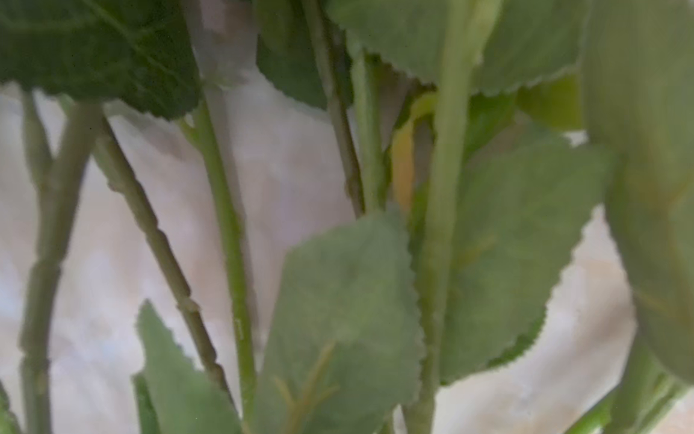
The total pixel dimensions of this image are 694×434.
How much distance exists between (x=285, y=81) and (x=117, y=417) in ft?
0.351

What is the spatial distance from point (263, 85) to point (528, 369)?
0.112 m

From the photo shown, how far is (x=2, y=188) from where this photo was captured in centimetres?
12.5

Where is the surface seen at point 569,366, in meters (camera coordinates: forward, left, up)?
(0.118, -0.071, -0.044)

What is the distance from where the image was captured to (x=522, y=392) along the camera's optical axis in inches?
4.69

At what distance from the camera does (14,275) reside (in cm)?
12.6

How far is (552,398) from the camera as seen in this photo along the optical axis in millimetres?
119

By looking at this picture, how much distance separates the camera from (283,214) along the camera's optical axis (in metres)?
0.122

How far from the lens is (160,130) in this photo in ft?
0.402

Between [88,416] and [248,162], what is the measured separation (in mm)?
89

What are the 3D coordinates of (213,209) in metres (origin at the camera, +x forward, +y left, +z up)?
(0.122, 0.038, 0.001)

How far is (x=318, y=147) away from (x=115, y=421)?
0.330ft

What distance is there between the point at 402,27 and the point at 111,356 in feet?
0.389

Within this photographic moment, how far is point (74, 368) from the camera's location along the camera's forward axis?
0.413ft

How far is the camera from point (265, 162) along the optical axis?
122 mm

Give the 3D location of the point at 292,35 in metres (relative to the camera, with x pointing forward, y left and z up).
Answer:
(0.099, 0.012, 0.038)

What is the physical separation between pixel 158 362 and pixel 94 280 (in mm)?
64

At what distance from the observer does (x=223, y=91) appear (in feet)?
0.399
